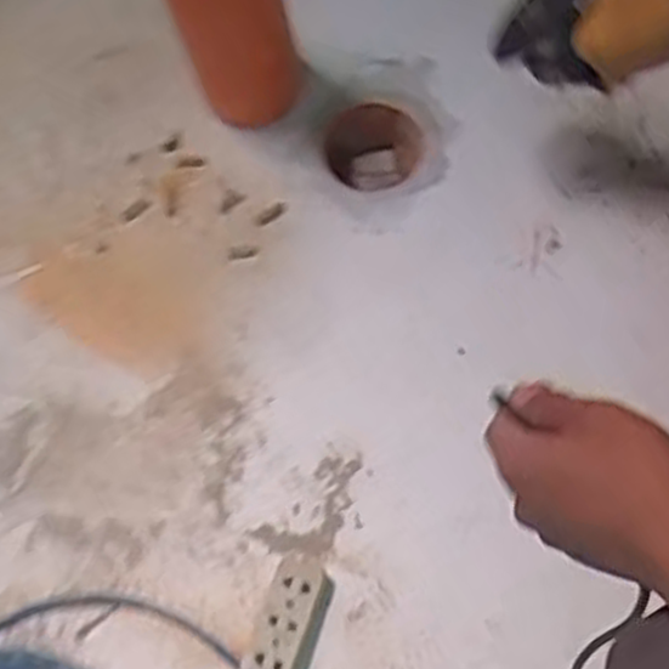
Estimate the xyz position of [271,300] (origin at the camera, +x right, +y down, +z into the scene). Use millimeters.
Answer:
(-60, -31, 943)

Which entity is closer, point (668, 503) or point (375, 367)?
point (668, 503)

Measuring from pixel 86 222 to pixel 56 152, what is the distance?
90 millimetres

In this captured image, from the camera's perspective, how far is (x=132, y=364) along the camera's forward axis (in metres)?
0.913

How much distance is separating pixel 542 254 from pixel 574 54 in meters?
0.196

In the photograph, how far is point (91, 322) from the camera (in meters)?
0.939

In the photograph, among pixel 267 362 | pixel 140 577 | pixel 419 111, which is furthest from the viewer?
pixel 419 111

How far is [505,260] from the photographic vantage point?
37.30 inches

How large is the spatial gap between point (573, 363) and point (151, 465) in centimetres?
40.4

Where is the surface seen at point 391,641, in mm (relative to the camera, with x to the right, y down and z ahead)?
(48, 260, 798)

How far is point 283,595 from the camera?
797 millimetres

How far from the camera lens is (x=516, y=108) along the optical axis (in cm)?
102.8

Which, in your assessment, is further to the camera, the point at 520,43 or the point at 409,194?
the point at 409,194

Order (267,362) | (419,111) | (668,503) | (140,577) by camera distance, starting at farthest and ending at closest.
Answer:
(419,111), (267,362), (140,577), (668,503)

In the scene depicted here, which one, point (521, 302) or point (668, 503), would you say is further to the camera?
point (521, 302)

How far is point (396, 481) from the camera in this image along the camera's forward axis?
2.829 feet

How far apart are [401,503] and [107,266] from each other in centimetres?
37.0

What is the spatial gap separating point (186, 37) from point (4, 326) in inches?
12.44

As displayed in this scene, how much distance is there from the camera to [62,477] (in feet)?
2.889

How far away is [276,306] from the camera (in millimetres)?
941

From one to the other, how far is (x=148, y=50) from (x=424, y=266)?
0.371 metres

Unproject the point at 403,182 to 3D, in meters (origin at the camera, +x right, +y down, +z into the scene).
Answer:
(0.070, -0.149, 0.991)

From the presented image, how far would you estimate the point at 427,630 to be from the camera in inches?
31.48
